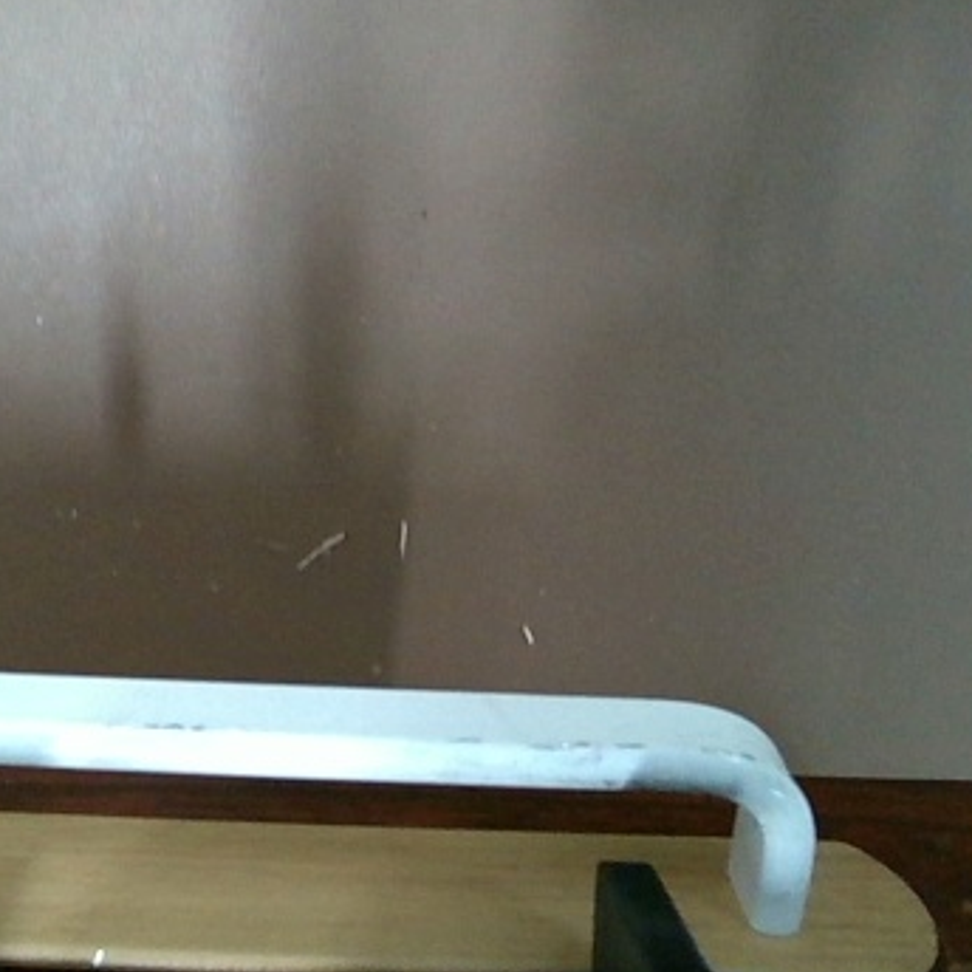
> I need to point straight at the handle @ (210, 750). How much left/right, how much up/down? Roughly is fine.
Left: 1 centimetre, up: 3 centimetres.
> Can you tell how far the handle @ (210, 750) is from the camera? Roughly is fine.
15 centimetres.
